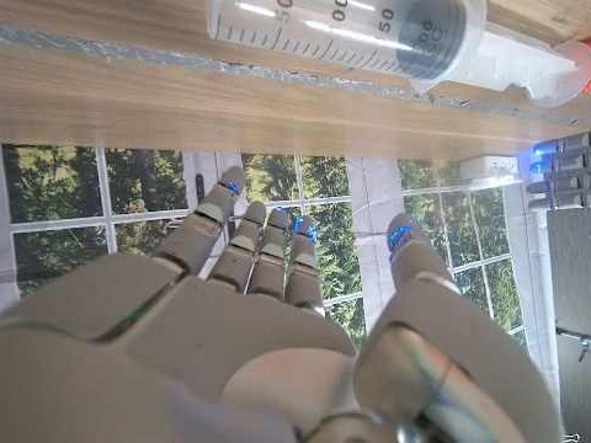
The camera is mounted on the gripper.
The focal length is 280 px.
### Please tell me the depth of the spot at pixel <491, 191> as seen from the camera.
77.8 cm.

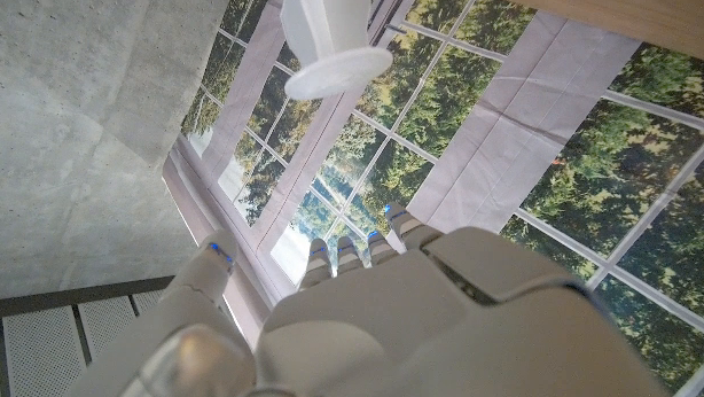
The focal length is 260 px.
### Please tell me the depth of the spot at pixel <92, 117> as seen from the camera.
82.1 cm.

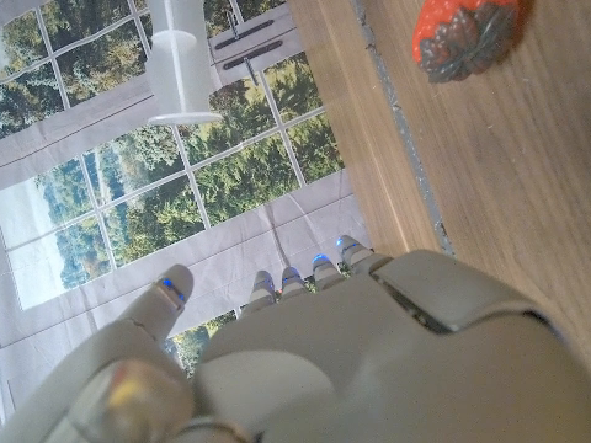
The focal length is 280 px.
### Please tell me the depth of the spot at pixel <586, 160> as seen from the camera.
12.3 cm.

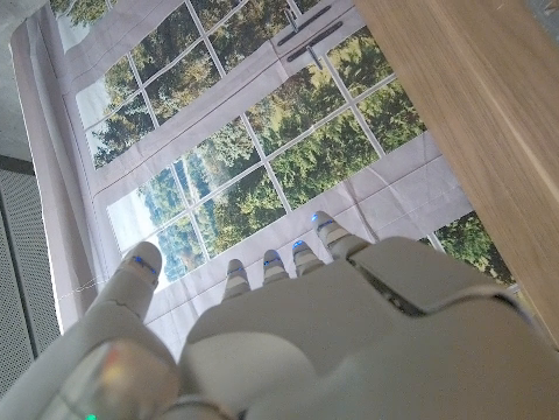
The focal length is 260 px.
### Please tell me the depth of the spot at pixel <195, 179> as seen from the camera.
57.4 cm.

